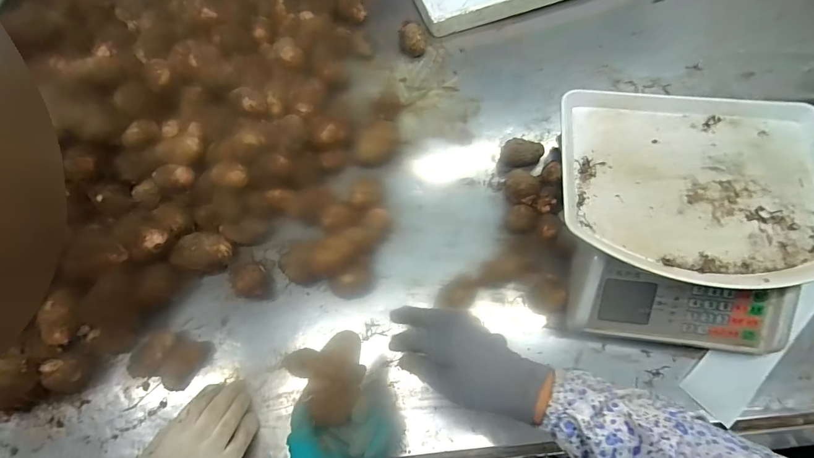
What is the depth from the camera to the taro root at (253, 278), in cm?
50.1
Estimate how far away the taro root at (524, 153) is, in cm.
54.8
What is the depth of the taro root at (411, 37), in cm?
64.1
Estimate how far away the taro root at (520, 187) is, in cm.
52.3
